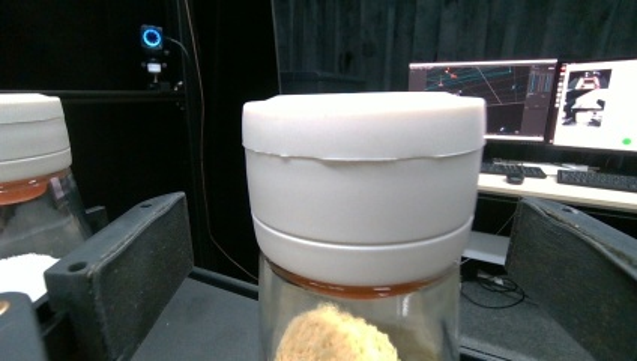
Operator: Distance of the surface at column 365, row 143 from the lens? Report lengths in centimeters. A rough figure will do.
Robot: It's 5 cm away.
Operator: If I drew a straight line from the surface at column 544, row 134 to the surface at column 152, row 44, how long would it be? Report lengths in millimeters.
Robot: Roughly 1901 mm.
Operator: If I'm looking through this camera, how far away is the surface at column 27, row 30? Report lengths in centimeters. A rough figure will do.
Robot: 81 cm or so.
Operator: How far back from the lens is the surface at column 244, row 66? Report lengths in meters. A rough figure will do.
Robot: Depth: 1.14 m.
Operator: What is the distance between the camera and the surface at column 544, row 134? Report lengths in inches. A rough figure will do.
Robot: Around 69 in.
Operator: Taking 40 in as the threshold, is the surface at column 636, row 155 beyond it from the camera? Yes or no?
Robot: Yes
